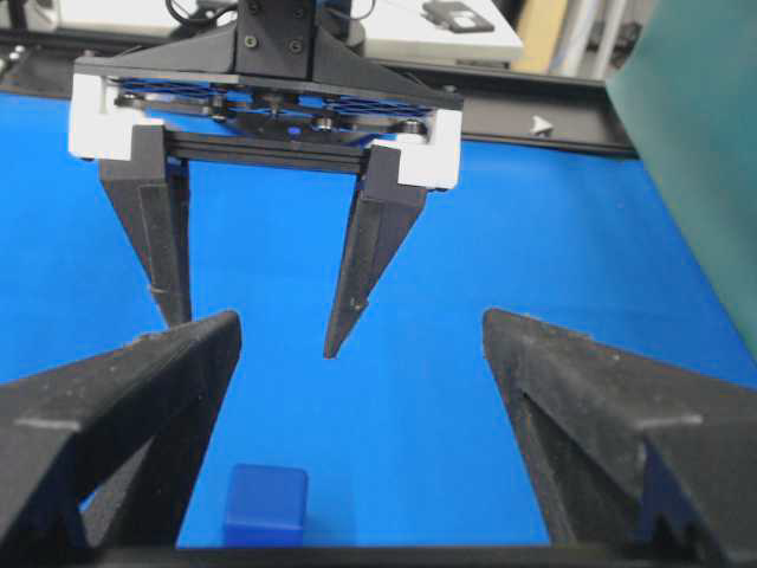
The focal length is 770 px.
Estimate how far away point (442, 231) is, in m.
0.662
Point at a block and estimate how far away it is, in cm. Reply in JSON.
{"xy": [266, 502], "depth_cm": 36.8}
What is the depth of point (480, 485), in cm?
46.7
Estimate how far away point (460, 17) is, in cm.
116.9
